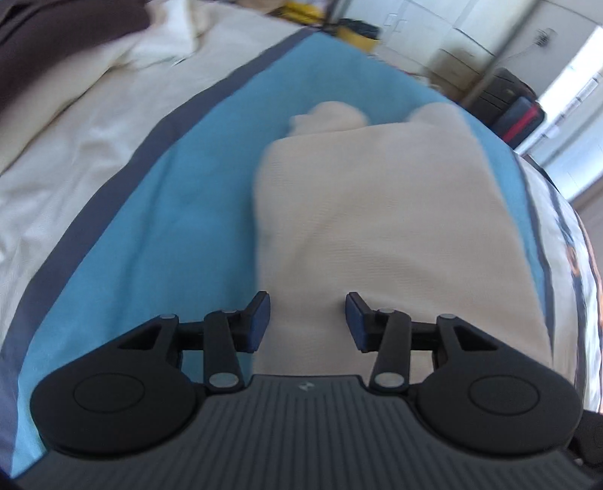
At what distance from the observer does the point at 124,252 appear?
0.553 feet

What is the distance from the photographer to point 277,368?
0.14 meters

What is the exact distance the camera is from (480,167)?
10.21 inches

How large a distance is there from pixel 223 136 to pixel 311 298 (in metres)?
0.18

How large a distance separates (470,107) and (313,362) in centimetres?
155.1

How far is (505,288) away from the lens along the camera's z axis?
0.631ft

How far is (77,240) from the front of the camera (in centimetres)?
15.7

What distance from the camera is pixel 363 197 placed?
0.20 metres

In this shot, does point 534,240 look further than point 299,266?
Yes

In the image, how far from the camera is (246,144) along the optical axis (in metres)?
0.25

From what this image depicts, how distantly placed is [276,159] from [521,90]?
1265 millimetres

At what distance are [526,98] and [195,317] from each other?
135.7cm

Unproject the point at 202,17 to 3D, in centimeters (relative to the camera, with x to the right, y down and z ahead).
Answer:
(-15.1, -33.8, 30.1)

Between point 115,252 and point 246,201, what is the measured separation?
110 millimetres

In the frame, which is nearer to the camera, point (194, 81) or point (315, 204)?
point (315, 204)

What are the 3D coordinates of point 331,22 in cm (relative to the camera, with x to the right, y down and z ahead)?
(17.1, -128.1, 125.1)

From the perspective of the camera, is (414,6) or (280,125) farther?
(414,6)

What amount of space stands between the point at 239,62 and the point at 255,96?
8.3 centimetres

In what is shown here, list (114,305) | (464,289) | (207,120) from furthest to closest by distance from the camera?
(207,120) > (464,289) > (114,305)

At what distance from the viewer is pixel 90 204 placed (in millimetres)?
171

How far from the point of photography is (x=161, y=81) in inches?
10.02

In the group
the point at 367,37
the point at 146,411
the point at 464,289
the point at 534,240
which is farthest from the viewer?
the point at 367,37

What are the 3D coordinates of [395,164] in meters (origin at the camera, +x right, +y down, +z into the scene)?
(0.082, -0.070, 0.229)
